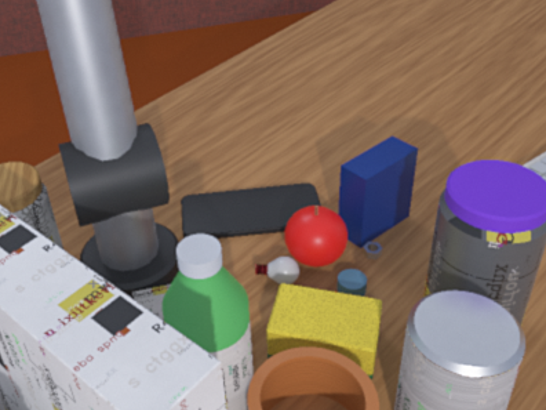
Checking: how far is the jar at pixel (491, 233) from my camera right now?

About 51.1 centimetres

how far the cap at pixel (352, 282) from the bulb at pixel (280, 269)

About 6.6 centimetres

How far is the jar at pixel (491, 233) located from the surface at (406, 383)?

About 12.4 centimetres

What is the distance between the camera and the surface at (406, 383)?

About 49.9 centimetres

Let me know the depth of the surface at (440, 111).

About 89.4 centimetres

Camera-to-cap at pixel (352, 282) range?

About 64.0 centimetres

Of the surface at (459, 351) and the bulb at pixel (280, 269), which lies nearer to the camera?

The surface at (459, 351)

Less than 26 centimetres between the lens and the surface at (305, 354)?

No

